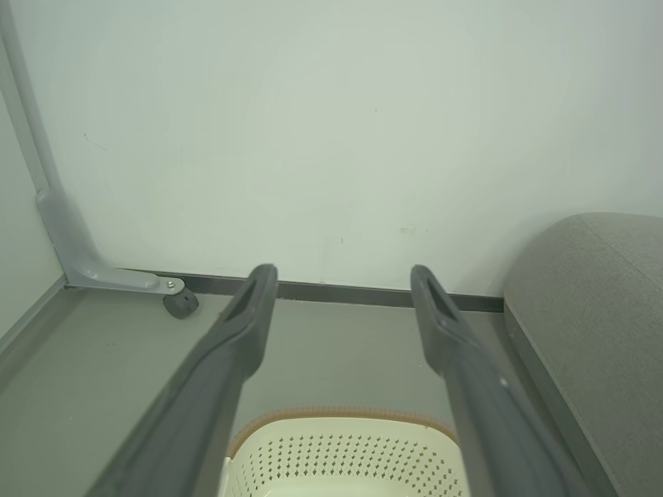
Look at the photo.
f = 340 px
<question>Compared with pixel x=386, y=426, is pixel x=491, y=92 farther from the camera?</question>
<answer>yes</answer>
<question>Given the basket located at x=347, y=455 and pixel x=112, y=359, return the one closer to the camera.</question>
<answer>the basket located at x=347, y=455</answer>
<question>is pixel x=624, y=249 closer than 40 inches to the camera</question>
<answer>yes</answer>
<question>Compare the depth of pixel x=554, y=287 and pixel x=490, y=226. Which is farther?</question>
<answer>pixel x=490, y=226</answer>
